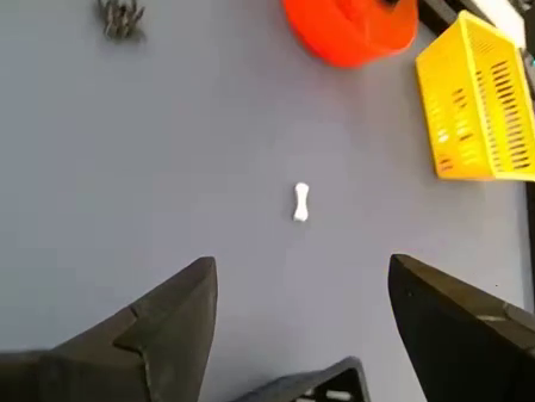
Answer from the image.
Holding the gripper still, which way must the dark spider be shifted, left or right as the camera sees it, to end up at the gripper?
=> Right
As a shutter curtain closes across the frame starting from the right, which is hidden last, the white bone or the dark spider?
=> The dark spider
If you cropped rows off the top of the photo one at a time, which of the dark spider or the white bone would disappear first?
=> The dark spider
